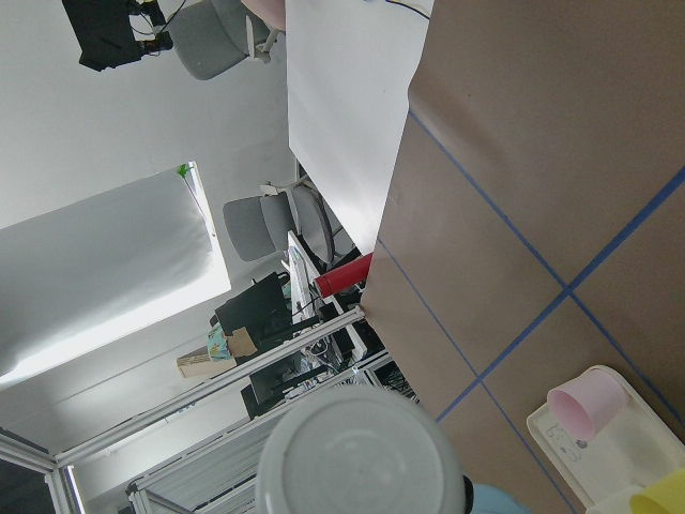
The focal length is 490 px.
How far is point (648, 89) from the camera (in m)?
0.480
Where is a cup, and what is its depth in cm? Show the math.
Position in the image: (583, 404)
Edges: (561, 424), (611, 374)
Apparent size = sqrt((611 - 561)^2 + (424 - 374)^2) = 71 px
True size: about 9.6 cm
Distance from the camera = focal length * true size / apparent size = 490 * 9.6 / 71 = 66.3 cm
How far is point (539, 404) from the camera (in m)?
0.871
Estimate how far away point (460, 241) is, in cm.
88.7
